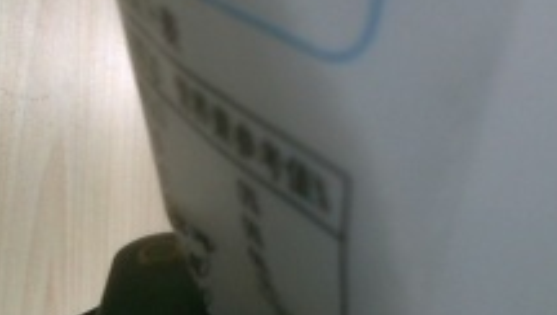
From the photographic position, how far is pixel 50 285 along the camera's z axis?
23.0 cm

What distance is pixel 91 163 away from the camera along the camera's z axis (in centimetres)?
24.7

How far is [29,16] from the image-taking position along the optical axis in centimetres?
19.8

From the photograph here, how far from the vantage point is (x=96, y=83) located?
0.243 meters

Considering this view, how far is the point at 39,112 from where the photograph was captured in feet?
0.686

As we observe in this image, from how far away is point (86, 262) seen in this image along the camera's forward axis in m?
0.252

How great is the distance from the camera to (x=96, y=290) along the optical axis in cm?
26.2

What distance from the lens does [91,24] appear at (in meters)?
0.234

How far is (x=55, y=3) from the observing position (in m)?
0.210

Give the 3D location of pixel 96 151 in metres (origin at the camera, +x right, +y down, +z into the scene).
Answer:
(-0.076, -0.003, 0.250)
